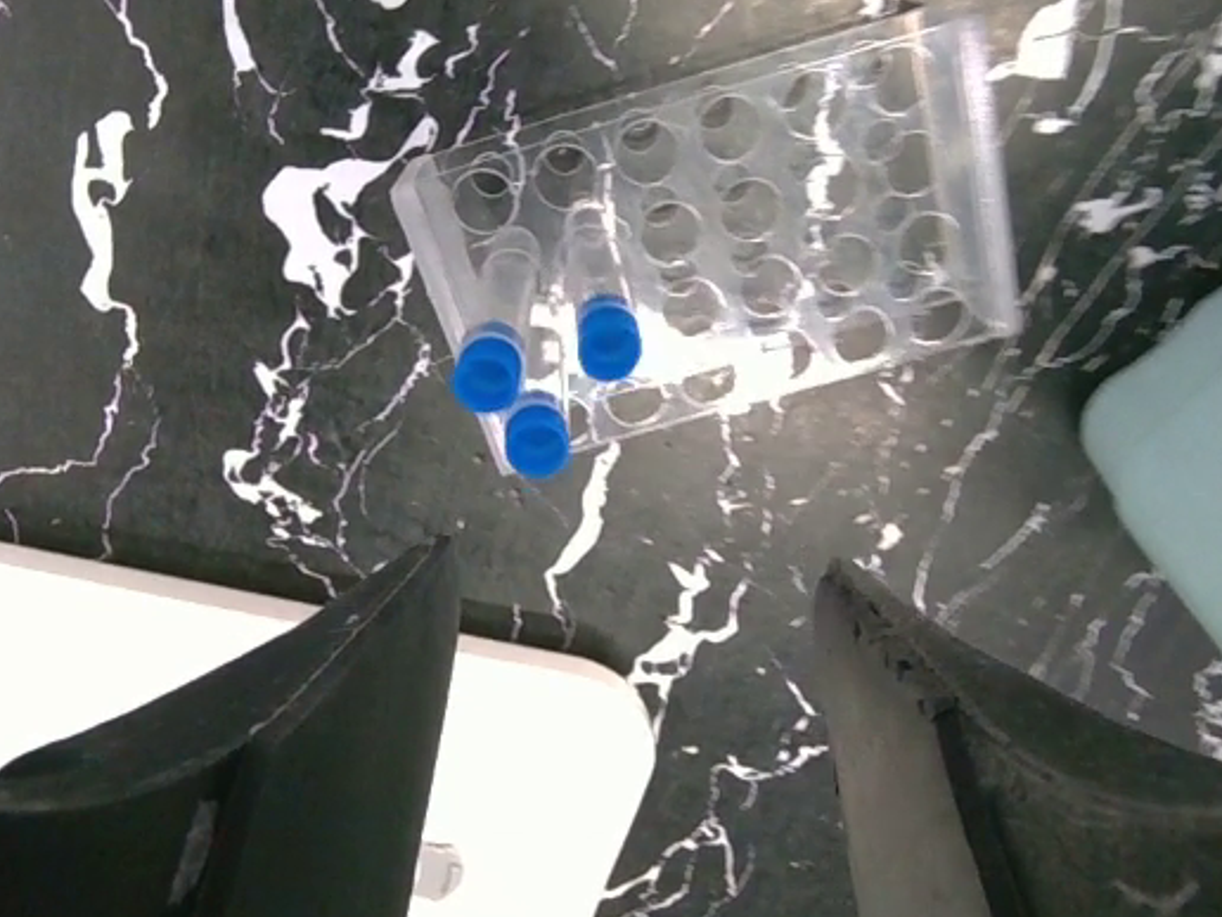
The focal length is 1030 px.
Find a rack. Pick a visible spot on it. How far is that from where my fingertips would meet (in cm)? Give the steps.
Where the fingertips would meet: pixel (628, 563), depth ≈ 14.9 cm
Rack: pixel (796, 193), depth ≈ 25.3 cm
Forward = object depth − fingertip depth = 25.3 − 14.9 = 10.4 cm
Right of the fingertips ≈ 4.0 cm
Down from the fingertips ≈ -7.9 cm
Straight-line distance = √(forward² + right² + down²) = √(10.4² + 4.0² + (-7.9)²) = 13.7 cm
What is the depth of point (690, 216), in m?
0.255
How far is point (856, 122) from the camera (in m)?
0.246
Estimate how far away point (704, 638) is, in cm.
32.7
